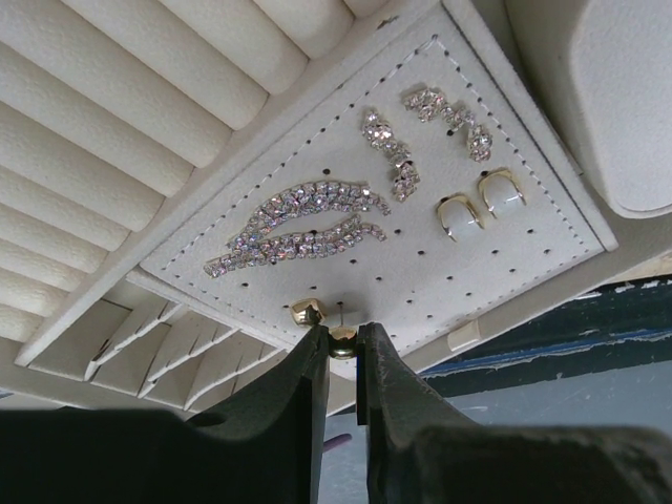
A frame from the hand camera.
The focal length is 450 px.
Which is farther away in this picture, the spot at <572, 356> or the spot at <126, 327>?
Farther: the spot at <572, 356>

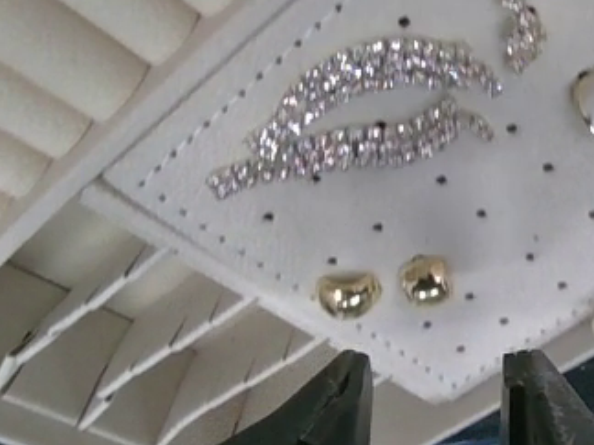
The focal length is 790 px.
Which is farther away in this picture, the spot at <230, 326> or the spot at <409, 178>?
Farther: the spot at <230, 326>

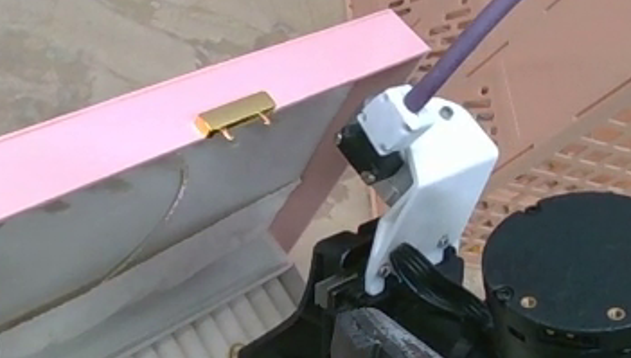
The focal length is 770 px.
Which is farther away in this picture, the spot at <36, 231> or the spot at <425, 310>?
Farther: the spot at <425, 310>

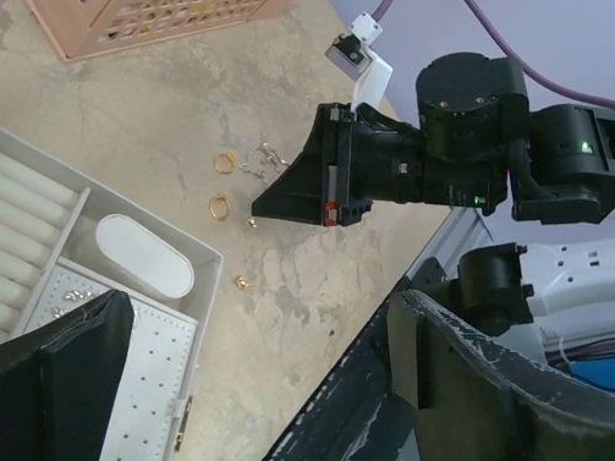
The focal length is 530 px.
Which is farther away in this picture, the spot at <82, 153> or the spot at <28, 197>?
Farther: the spot at <82, 153>

